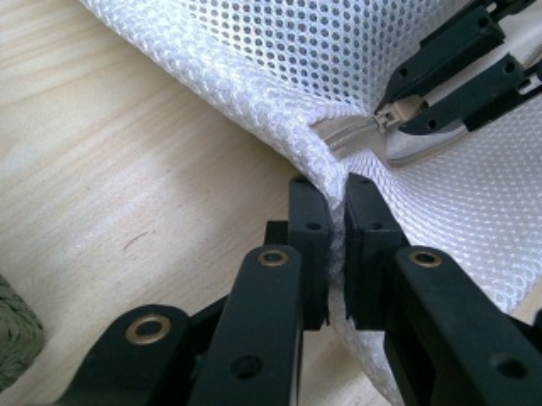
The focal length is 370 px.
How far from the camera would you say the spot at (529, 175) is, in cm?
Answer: 12.8 cm
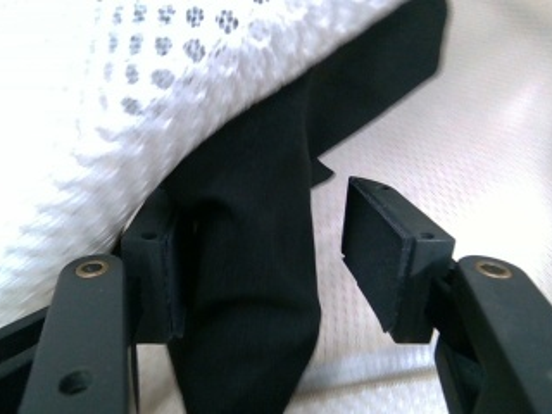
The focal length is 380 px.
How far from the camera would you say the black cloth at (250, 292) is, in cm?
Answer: 8.6 cm
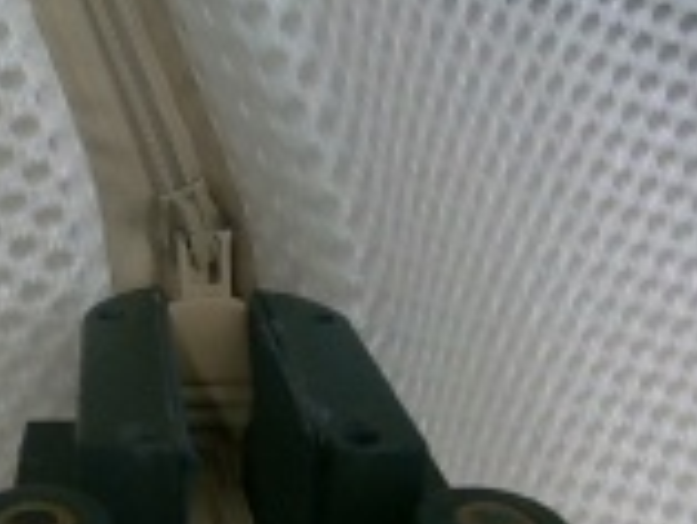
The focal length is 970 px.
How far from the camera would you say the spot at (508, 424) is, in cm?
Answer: 12.1 cm
